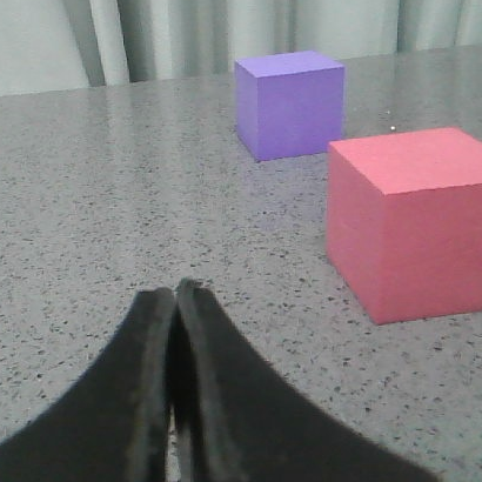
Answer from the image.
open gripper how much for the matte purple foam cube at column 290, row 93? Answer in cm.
About 7.9 cm, judging by the image.
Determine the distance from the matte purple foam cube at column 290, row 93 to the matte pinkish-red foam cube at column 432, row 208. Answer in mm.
About 184 mm apart.
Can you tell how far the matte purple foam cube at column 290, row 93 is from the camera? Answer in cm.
It's about 38.3 cm away.
